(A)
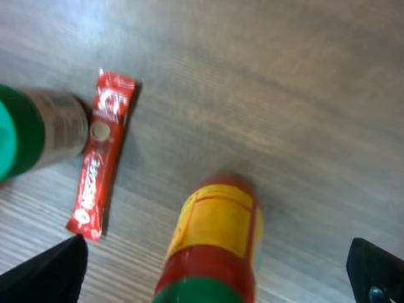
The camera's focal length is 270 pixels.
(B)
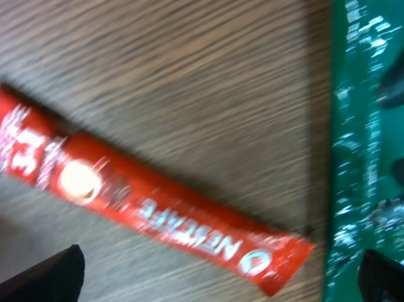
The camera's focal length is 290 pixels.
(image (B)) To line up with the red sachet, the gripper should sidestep left.
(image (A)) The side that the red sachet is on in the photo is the left.
